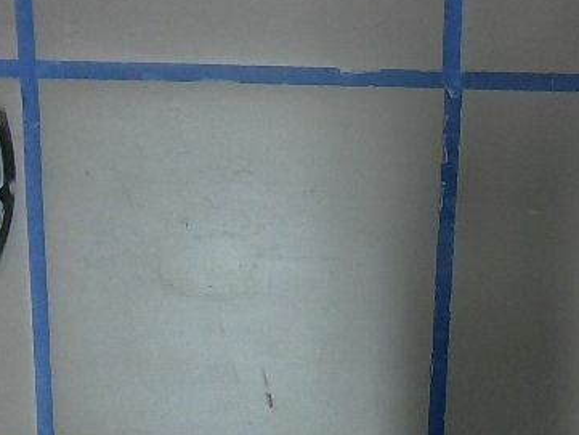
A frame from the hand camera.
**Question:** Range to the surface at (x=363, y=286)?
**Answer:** about 436 millimetres

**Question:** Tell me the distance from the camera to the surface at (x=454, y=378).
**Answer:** about 439 millimetres

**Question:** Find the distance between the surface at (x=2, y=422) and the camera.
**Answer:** about 472 millimetres

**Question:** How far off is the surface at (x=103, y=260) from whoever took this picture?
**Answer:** about 450 millimetres

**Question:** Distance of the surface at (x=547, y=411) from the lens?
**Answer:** about 436 millimetres

